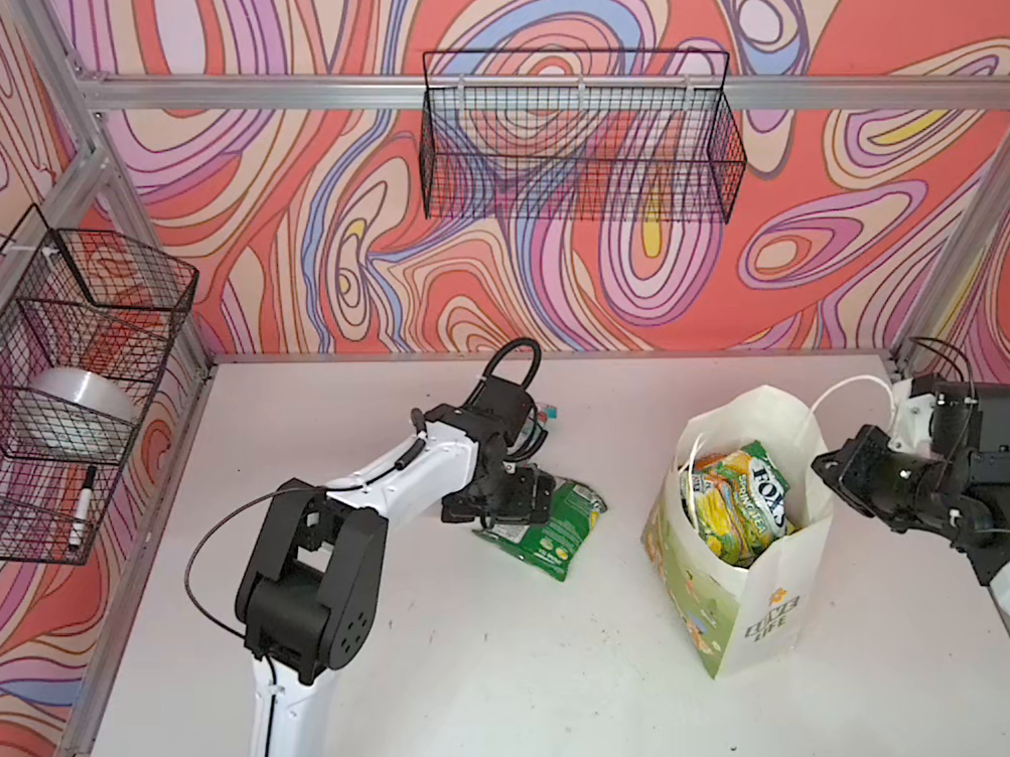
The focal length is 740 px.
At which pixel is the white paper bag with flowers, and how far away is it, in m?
(735, 617), 0.765 m
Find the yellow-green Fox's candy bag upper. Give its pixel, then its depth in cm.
(737, 498), 82.9 cm
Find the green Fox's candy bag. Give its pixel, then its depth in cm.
(552, 545), 97.3 cm
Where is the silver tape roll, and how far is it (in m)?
(87, 393), 0.748 m
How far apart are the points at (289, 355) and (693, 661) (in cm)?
83.0
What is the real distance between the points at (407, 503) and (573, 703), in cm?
38.4
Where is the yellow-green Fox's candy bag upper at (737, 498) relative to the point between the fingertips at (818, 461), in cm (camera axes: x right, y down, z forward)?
-7.5, 4.4, 3.9
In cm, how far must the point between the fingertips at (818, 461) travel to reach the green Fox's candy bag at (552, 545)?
35.3
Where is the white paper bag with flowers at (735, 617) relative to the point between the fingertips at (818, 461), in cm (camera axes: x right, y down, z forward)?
-9.6, 16.0, -2.5
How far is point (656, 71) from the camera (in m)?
0.939
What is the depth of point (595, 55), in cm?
92.4
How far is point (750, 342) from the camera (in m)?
1.275
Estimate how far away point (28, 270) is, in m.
0.786
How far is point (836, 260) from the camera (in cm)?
115.7
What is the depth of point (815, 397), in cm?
80.0
